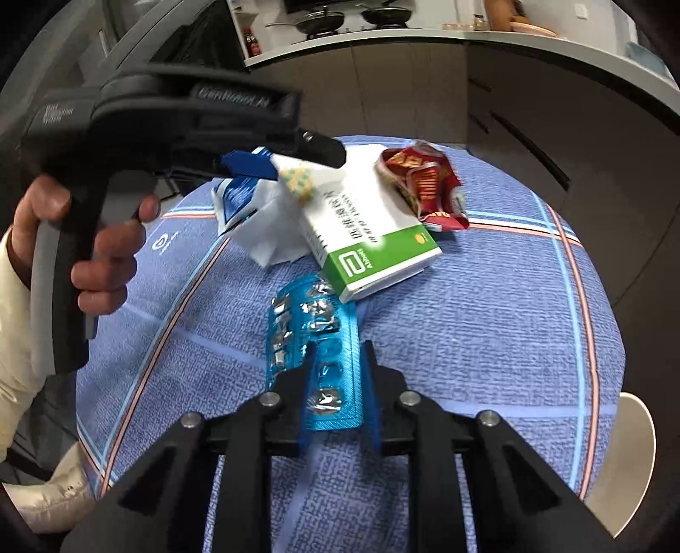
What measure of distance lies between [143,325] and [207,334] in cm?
9.7

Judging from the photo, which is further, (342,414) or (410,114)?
(410,114)

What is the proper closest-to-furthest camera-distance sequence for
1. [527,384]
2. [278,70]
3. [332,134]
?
[527,384] < [278,70] < [332,134]

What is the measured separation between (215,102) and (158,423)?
21.4cm

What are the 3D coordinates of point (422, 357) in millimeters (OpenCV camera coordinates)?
(49, 45, 150)

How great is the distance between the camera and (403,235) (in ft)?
0.586

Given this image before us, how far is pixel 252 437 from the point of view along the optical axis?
61mm

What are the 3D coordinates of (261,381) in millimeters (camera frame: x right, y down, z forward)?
(-53, 65, 159)

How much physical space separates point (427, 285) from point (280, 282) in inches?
4.52

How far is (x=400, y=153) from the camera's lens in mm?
195

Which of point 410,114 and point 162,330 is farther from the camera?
point 410,114

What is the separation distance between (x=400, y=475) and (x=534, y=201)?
278mm

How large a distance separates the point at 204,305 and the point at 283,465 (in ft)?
0.499

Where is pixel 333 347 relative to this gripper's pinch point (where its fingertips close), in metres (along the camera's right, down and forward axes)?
(-0.005, -0.002, 0.010)

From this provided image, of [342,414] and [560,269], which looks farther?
[560,269]

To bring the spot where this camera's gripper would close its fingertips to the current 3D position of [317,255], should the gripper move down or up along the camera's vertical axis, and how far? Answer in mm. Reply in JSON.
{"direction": "up", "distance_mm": 55}

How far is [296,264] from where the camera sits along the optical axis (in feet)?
0.718

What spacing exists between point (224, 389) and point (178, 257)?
0.186m

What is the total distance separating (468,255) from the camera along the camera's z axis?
189 millimetres

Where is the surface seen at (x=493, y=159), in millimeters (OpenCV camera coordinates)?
(739, -601, 1009)

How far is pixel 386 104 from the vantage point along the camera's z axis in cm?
127.3

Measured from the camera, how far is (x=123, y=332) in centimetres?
21.1

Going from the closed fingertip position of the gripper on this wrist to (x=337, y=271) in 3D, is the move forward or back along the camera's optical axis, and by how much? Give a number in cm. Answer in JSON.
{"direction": "forward", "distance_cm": 2.8}

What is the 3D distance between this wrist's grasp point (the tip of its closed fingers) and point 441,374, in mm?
62

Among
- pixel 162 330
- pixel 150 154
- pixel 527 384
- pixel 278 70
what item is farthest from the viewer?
pixel 278 70

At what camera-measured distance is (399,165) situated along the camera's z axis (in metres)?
0.189

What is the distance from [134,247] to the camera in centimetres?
10.4
